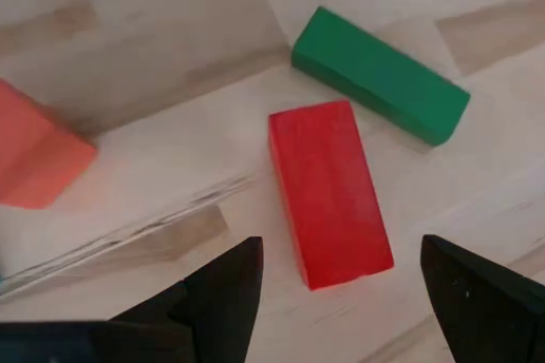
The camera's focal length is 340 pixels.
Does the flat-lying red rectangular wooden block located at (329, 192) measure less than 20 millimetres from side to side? no
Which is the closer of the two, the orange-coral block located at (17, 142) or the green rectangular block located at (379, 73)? orange-coral block
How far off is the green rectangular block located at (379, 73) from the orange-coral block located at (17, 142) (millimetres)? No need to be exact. 125
